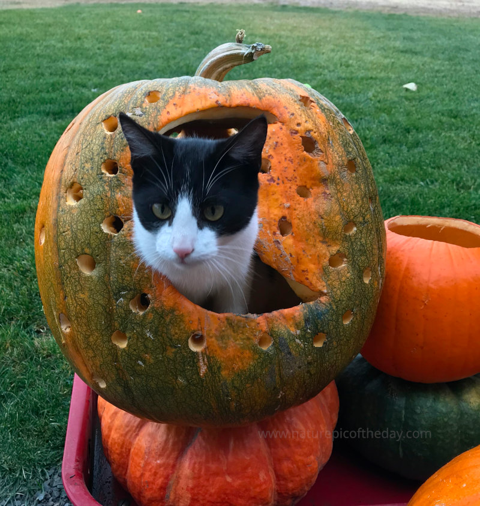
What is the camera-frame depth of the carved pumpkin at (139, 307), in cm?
45.0
